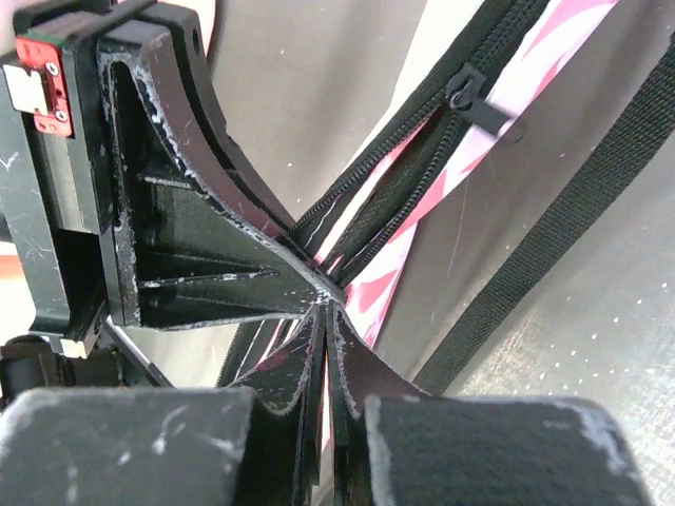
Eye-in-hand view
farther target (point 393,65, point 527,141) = Point 393,65
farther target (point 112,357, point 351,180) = Point 112,357
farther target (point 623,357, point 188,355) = Point 188,355
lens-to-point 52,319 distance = 13.1 cm
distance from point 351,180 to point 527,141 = 17.4 cm
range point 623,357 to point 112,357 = 52.4 cm
